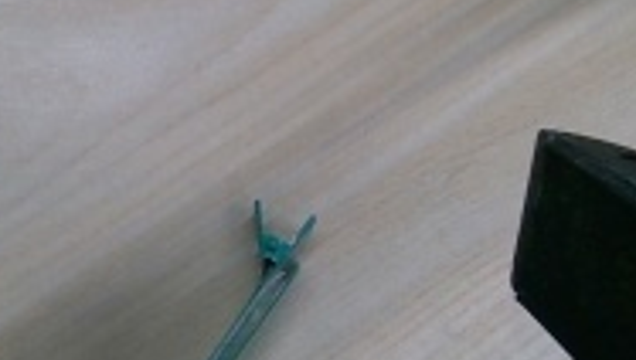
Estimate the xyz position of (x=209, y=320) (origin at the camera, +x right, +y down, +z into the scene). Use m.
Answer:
(-0.022, 0.028, 0.145)

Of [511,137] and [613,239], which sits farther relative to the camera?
[511,137]

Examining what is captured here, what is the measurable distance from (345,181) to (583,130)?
6.2cm

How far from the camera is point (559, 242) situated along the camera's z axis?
0.10 m

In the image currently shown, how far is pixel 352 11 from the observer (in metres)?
0.17

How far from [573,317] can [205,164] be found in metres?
0.08

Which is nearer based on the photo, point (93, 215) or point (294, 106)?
point (93, 215)

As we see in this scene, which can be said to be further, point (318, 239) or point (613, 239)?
point (318, 239)

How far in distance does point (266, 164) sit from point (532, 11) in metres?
0.08

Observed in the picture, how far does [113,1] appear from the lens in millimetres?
155

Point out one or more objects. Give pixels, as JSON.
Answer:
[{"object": "thin green tie", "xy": [232, 341]}]

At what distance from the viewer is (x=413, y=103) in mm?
174

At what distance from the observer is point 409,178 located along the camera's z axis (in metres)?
0.17

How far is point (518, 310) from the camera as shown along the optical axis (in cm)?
16.9

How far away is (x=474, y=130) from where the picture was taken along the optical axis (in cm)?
17.7

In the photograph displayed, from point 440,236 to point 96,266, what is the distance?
0.243ft

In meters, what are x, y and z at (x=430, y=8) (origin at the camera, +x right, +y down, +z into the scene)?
(0.026, -0.041, 0.182)

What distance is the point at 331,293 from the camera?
6.12 inches
